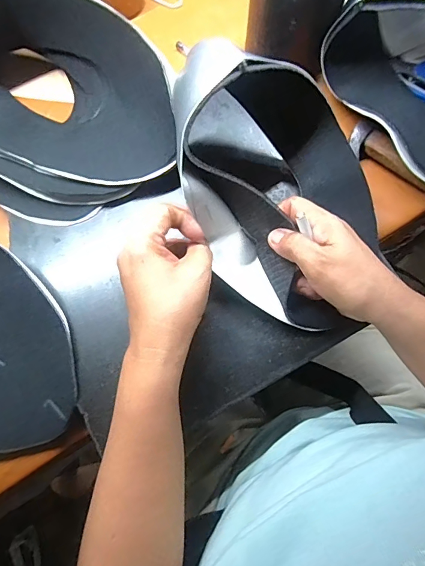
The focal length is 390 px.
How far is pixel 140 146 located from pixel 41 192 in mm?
106

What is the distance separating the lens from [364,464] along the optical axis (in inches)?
11.33

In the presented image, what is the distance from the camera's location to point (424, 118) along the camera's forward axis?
0.402 metres

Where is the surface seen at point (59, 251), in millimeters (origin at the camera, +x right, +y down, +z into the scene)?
(-149, -30, 380)

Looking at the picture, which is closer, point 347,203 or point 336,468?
point 336,468

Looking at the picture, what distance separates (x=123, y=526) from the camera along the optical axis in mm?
279

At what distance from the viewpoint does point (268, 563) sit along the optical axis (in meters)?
0.237

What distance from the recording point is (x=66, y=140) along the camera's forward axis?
38.5cm

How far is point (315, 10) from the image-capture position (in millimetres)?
378

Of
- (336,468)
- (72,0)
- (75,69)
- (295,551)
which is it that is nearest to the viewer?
(295,551)

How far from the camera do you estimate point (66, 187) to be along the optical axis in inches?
14.76

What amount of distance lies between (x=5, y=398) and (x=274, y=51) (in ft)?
1.416

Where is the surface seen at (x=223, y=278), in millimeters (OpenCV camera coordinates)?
(9, -3, 347)

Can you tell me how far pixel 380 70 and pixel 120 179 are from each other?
0.304 m

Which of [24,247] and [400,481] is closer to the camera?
[400,481]

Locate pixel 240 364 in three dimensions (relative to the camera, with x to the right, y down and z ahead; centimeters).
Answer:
(2.5, 7.4, 35.6)

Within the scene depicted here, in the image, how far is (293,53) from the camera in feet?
1.327

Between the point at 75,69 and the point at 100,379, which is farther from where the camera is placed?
the point at 75,69

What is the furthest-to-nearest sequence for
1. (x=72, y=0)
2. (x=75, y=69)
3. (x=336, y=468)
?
(x=75, y=69) → (x=72, y=0) → (x=336, y=468)

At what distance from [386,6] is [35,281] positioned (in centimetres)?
39.6

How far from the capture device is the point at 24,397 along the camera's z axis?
35.6cm

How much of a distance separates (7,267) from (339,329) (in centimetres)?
30.1

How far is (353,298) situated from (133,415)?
0.185 metres
